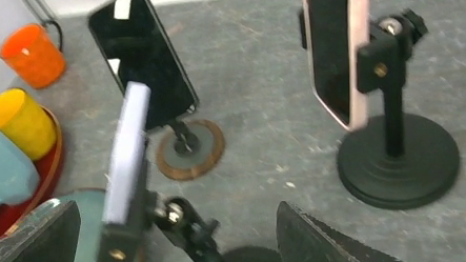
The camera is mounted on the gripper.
Q1. How deep is the black round-based phone stand seen at column 409, row 180 relative to the fingertips, in the gripper's pointing direction?
1. 72.5 centimetres
2. 42.9 centimetres
3. 25.4 centimetres
4. 15.0 centimetres
A1. 4.

Q2. Need the left-right offset of the black round-based phone stand seen at column 409, row 180 wrt the fingertips.
1. right by 21.8 centimetres
2. left by 21.8 centimetres
A2. 1.

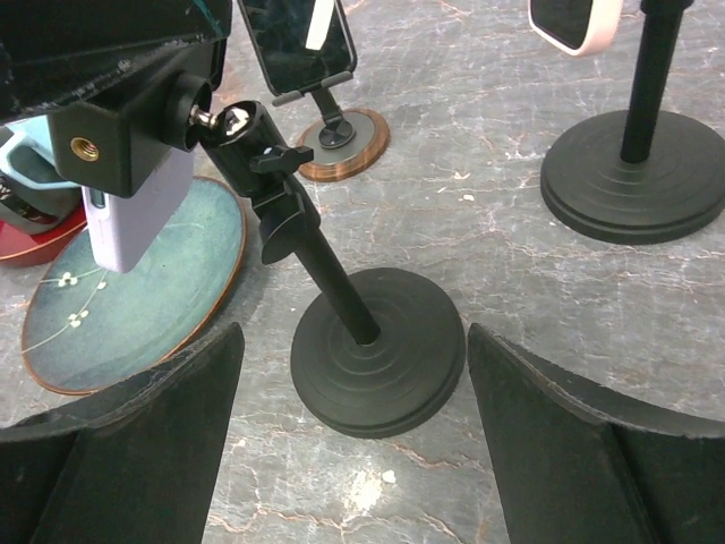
Q3. How deep is the blue plate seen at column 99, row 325 relative to the fingertips, in the gripper's pointing direction?
1. 18.9 centimetres
2. 12.5 centimetres
3. 28.6 centimetres
4. 8.3 centimetres
A3. 2.

Q4. Need the left-right offset of the blue plate wrt the fingertips.
1. right by 21.5 centimetres
2. left by 21.5 centimetres
A4. 2.

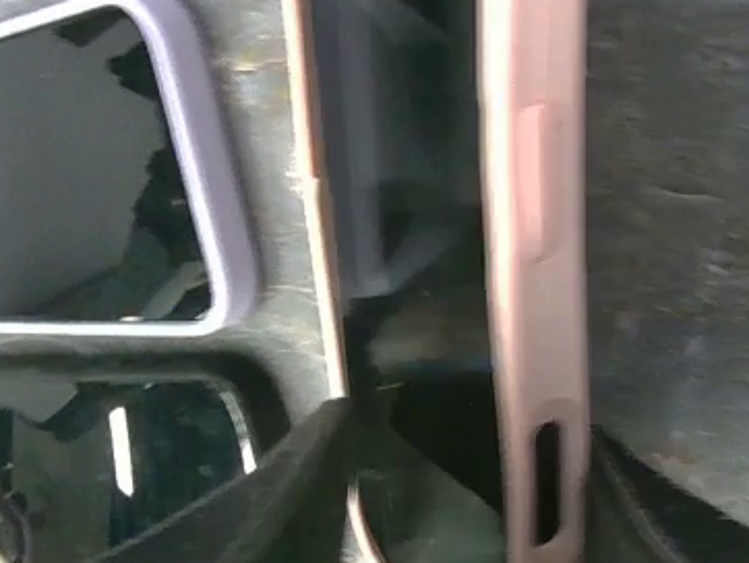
Q5. How deep is the phone seen at column 36, row 166 relative to the fingertips, in the gripper's pointing direction?
1. 4.1 centimetres
2. 2.4 centimetres
3. 7.2 centimetres
4. 1.3 centimetres
A5. 3.

Q6. Need the left-right offset of the phone seen at column 36, row 166 wrt the fingertips.
1. left by 10.2 centimetres
2. right by 10.2 centimetres
A6. 1.

